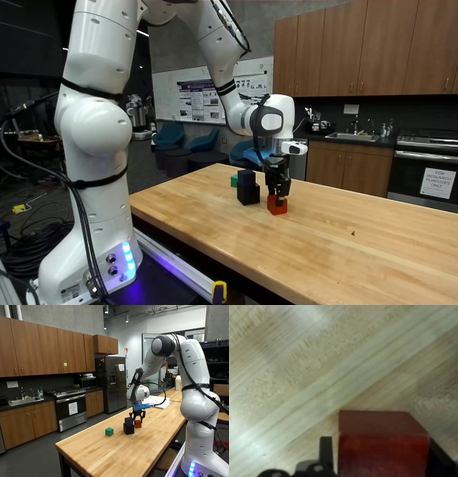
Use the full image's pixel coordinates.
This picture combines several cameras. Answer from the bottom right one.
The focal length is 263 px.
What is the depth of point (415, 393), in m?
0.187
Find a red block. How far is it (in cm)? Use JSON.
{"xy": [382, 474], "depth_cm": 15.0}
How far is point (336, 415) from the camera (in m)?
0.195
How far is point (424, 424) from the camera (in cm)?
19.3
